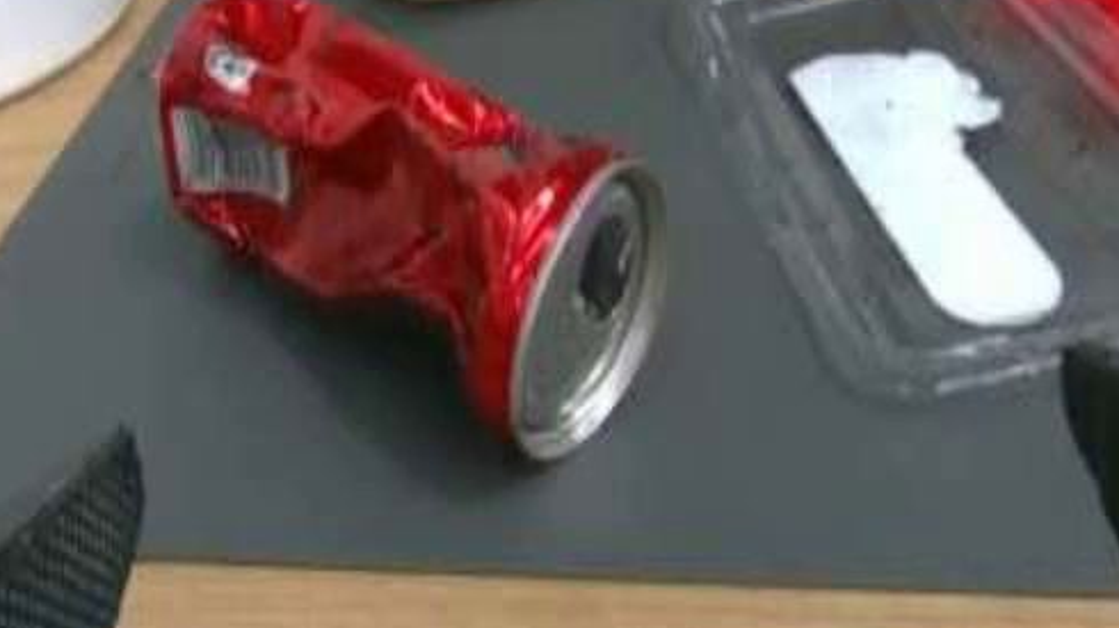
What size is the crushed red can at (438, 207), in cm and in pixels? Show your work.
Real span ≈ 13.2 cm
Edges: (180, 27), (644, 352)
Apparent span = √((644 − 180)² + (352 − 27)²) = 566 px
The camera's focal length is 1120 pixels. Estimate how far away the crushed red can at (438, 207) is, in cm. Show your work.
Distance = focal length × real span / apparent span = 1120 × 13.2 / 566 = 26.1 cm
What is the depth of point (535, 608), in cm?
21.2
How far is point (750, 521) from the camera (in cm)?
22.5
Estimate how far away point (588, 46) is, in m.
0.398
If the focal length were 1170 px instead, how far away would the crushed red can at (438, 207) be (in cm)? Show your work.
Distance = focal length × real span / apparent span = 1170 × 13.2 / 566 = 27.3 cm
